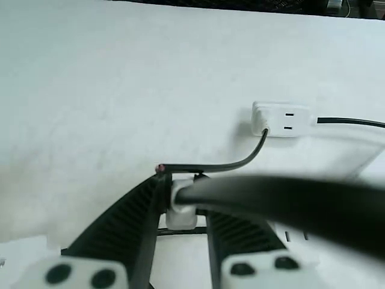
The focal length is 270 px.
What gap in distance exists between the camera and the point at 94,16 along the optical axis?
16.30 inches

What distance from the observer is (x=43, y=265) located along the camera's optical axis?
0.241 feet

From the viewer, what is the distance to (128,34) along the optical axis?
0.381 m

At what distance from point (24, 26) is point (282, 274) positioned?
506mm

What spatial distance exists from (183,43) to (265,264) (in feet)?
1.086

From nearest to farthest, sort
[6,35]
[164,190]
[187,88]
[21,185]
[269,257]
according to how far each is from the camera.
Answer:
[269,257]
[164,190]
[21,185]
[187,88]
[6,35]

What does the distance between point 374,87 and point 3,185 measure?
1.282ft

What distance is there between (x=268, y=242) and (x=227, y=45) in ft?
1.008

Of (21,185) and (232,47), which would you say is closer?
(21,185)

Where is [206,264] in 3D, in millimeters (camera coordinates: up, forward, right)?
(-91, 207, 6)

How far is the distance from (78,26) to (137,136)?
0.234 metres

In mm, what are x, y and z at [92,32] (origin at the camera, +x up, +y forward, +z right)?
(161, 391, -153)

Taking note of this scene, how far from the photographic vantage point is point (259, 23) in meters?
0.371

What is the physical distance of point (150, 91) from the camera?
1.033 ft

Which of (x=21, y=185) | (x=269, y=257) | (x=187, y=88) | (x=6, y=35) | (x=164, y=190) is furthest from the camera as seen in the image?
(x=6, y=35)

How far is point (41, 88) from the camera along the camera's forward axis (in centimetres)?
33.8

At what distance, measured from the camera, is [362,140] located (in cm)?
25.5

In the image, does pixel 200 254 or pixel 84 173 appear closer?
pixel 200 254

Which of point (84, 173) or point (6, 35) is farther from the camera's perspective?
point (6, 35)

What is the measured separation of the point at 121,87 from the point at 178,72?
0.231 feet

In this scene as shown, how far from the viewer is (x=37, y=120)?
0.309m

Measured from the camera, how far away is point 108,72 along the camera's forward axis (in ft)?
1.115

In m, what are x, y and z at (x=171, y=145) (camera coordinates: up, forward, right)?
(0.000, 0.272, -0.027)
